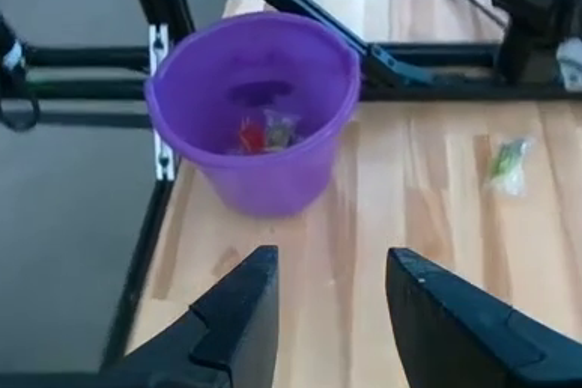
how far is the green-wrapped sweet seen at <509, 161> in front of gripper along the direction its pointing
0.355 m
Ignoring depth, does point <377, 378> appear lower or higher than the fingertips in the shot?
Lower
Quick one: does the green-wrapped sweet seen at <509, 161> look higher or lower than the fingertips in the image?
Higher
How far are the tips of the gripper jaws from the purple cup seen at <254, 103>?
0.399 m
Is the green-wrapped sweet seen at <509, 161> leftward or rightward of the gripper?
Right
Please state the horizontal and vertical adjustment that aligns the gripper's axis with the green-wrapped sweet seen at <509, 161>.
Right: 0.191 m, down: 0.082 m
